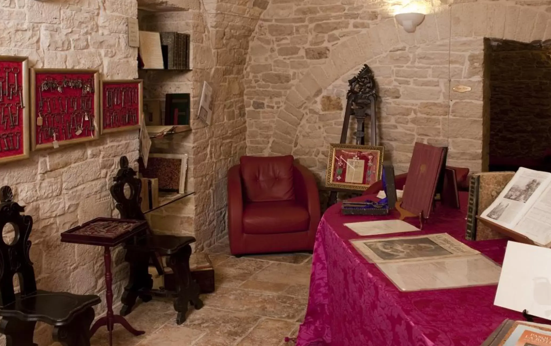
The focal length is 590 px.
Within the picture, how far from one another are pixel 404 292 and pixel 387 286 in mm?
84

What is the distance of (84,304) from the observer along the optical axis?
3085 millimetres

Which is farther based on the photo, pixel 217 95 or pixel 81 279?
pixel 217 95

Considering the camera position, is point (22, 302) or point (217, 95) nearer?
point (22, 302)

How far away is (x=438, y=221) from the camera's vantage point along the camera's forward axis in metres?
3.08

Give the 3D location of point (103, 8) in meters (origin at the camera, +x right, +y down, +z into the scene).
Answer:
(-1.17, -1.12, 4.04)

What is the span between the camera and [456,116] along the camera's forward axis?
5637 mm

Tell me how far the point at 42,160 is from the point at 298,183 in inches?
107

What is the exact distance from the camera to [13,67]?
3290mm

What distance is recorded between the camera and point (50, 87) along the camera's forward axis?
3.58m

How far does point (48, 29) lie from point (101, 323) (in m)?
1.79

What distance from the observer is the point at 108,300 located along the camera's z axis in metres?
3.63

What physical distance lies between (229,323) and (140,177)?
1.36 m

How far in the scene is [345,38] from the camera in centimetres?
602

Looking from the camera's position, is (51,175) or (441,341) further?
(51,175)

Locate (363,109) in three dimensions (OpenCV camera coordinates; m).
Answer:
(0.89, -0.64, 5.90)

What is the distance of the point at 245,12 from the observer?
5925 millimetres

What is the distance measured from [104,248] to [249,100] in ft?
9.73

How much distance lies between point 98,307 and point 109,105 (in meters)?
1.42

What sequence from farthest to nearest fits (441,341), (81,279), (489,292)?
(81,279) > (489,292) > (441,341)

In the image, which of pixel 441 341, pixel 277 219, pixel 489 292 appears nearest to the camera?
pixel 441 341

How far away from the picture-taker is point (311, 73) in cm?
621

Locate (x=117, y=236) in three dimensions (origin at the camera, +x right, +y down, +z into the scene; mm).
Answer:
(-923, 370, 3513)
